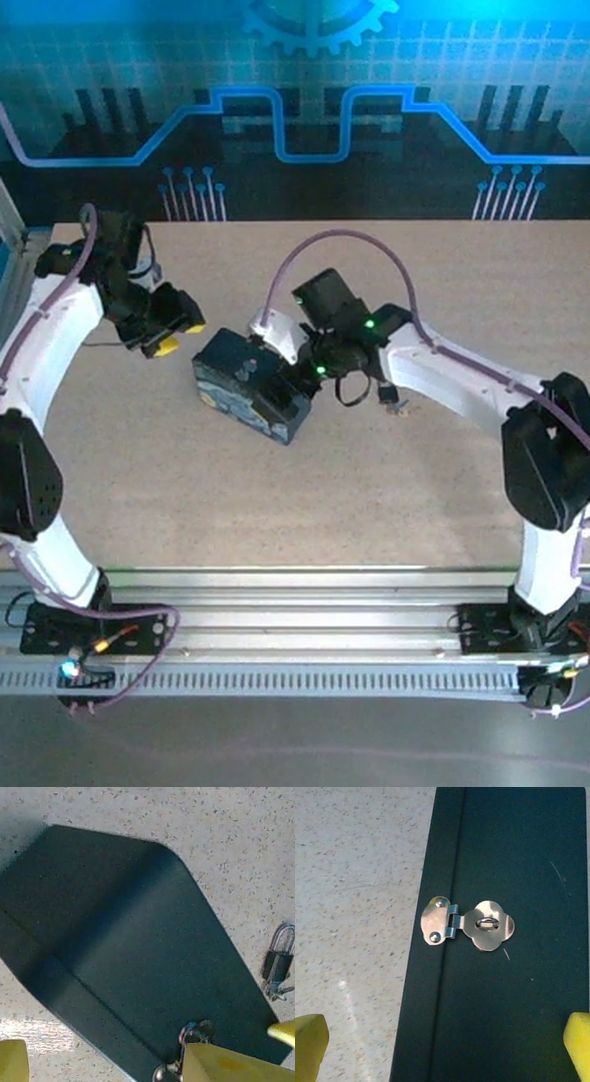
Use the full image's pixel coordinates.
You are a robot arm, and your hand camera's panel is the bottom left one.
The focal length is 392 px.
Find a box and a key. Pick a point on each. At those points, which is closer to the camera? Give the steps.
Box: at (110, 929), depth ≈ 14.4 cm
Key: at (282, 992), depth ≈ 41.7 cm
Compare the depths: 14.4 < 41.7
Answer: box
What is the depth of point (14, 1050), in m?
0.082
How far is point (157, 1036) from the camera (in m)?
0.167
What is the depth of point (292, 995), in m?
0.432
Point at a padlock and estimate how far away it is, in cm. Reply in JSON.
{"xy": [279, 960], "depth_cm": 38.5}
